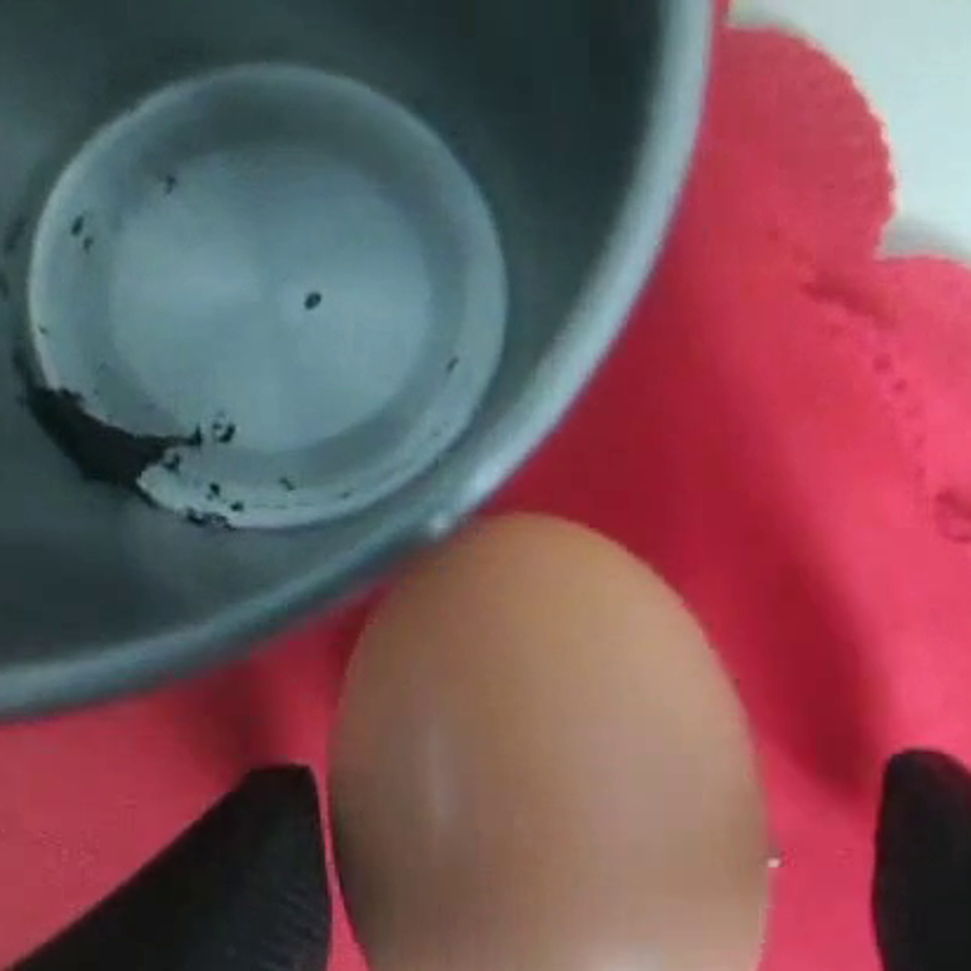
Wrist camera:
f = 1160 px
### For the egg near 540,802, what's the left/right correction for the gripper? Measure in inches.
left 0.2 in

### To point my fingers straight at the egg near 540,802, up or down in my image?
up

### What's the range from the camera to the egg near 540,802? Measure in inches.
3.8 in

